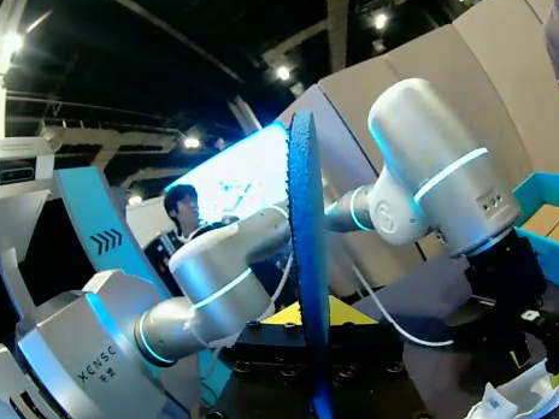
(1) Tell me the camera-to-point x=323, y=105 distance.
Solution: 1.76 m
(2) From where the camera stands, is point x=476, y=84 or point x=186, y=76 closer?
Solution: point x=476, y=84
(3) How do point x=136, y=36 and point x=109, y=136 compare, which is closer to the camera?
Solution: point x=136, y=36
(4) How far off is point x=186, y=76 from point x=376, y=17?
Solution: 4.33 m
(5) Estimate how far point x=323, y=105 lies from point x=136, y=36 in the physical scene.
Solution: 3.64 m
